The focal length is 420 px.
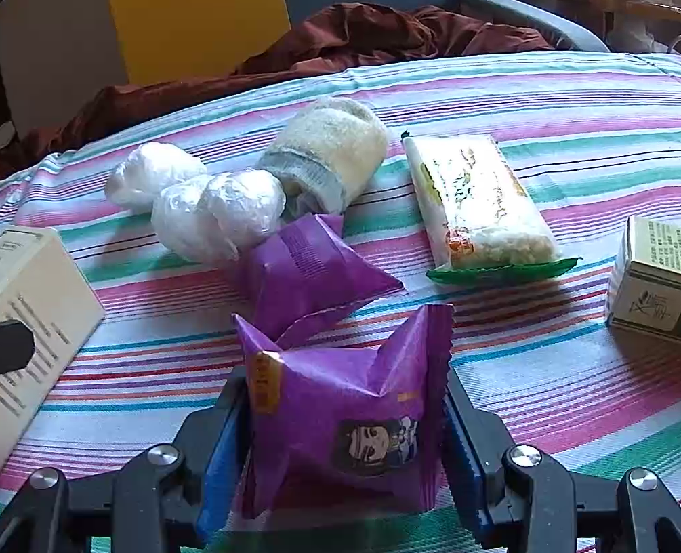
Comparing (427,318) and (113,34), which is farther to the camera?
(113,34)

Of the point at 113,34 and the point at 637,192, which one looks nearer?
the point at 637,192

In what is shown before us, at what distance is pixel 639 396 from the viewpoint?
107 mm

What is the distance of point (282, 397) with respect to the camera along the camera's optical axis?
0.303ft

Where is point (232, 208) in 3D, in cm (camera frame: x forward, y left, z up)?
(15.7, 4.2, 2.6)

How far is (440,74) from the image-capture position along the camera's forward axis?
317mm

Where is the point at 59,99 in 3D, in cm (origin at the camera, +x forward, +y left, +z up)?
(76.2, 67.1, 41.8)

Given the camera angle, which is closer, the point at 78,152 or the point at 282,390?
the point at 282,390

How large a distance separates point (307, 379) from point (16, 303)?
0.409 feet

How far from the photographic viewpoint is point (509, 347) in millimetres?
133

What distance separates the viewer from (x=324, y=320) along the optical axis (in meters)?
0.136

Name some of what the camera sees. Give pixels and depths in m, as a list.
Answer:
- green-edged snack pack (480,205): 0.160 m
- rolled sock (327,154): 0.176 m
- purple snack packet (344,415): 0.089 m

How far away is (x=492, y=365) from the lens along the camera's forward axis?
0.129 m

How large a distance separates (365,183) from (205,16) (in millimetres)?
770

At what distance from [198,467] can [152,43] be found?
921mm

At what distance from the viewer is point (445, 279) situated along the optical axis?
0.487 feet

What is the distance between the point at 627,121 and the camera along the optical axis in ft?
0.765

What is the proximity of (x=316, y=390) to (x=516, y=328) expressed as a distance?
3.27 inches
